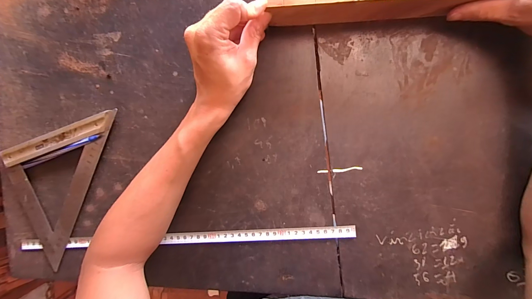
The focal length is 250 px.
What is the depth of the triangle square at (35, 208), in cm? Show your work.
Edges: (115, 108), (54, 272)
Actual size ≈ 25.2 cm
Apparent size = √((115 - 54)² + (272 - 108)²) = 175 px
Depth = focal length × actual size / apparent size = 250 × 25.2 / 175 = 36.0 cm
